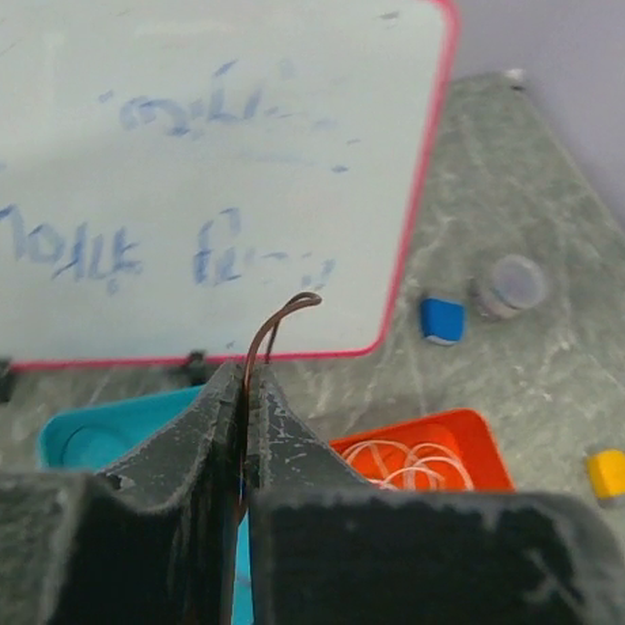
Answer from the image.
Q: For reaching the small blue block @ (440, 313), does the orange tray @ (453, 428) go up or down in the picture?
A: up
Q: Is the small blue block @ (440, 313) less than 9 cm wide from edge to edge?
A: yes
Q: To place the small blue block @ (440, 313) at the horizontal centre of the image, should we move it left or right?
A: left
